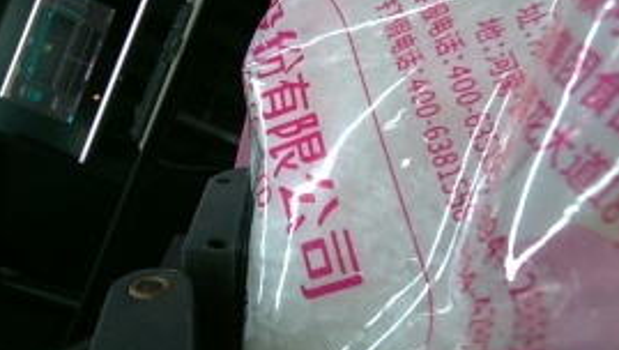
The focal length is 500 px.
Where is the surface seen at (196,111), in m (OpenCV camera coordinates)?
(-0.370, -0.204, 1.650)

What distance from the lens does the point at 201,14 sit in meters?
1.141

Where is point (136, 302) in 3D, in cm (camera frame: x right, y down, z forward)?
(-2.5, 1.9, 7.2)

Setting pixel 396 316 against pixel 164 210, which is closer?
pixel 396 316

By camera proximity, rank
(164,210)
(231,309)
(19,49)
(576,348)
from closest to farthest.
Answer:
(576,348) < (231,309) < (19,49) < (164,210)

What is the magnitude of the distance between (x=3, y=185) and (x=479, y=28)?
6.062ft

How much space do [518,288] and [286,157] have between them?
43 millimetres

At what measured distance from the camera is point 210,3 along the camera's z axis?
45.09 inches

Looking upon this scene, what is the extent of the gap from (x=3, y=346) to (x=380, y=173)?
1695mm

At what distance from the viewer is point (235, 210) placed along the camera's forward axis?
0.098 m

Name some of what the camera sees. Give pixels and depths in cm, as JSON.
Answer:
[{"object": "bag", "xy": [502, 192], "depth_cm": 7.2}]

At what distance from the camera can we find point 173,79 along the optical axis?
1.117 m

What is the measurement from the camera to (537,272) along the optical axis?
0.216 ft

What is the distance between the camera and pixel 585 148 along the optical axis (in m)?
0.066

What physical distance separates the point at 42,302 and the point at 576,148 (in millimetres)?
1710

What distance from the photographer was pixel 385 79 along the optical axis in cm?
9.1

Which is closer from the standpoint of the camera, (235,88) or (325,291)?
(325,291)

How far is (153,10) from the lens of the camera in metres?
1.595
